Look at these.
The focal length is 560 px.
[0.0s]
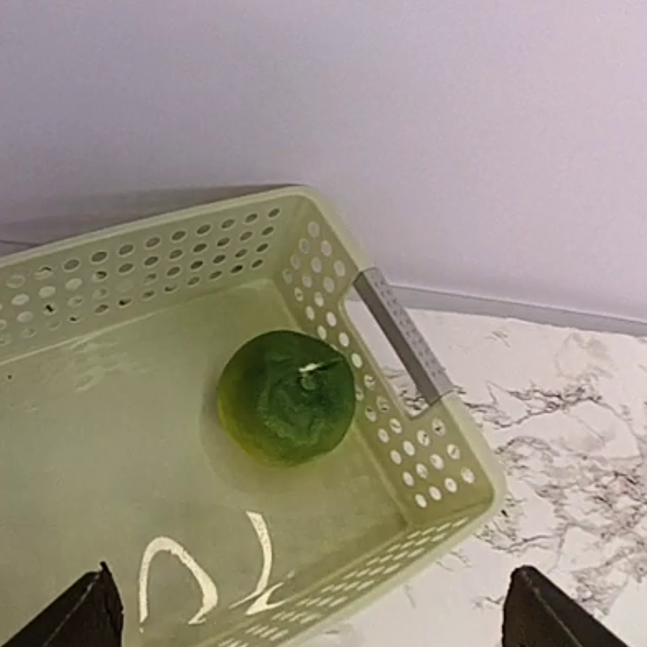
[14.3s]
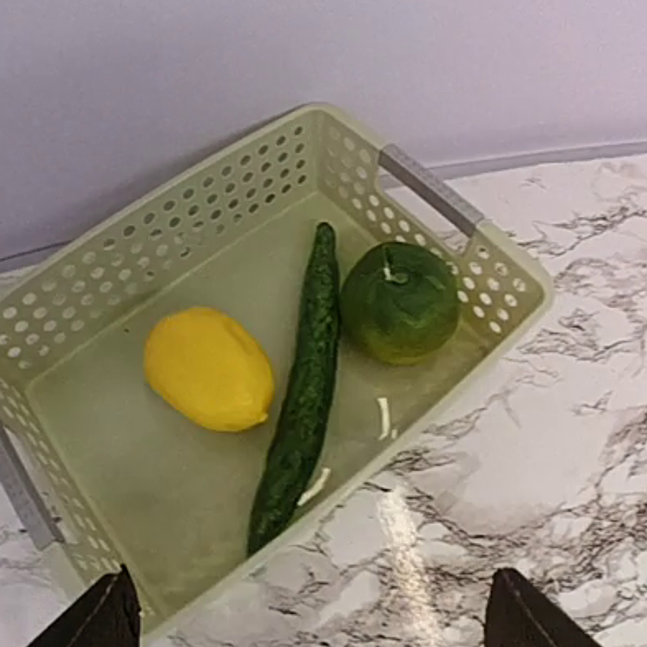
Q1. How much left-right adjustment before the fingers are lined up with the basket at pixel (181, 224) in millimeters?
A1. Left: 83 mm

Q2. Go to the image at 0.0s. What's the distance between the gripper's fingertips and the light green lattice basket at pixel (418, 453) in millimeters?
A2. 212 mm

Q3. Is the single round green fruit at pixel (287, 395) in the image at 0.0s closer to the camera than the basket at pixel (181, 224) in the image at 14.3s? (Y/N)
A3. Y

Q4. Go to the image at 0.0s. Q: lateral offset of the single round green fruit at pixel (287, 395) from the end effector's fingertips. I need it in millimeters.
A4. Left: 10 mm

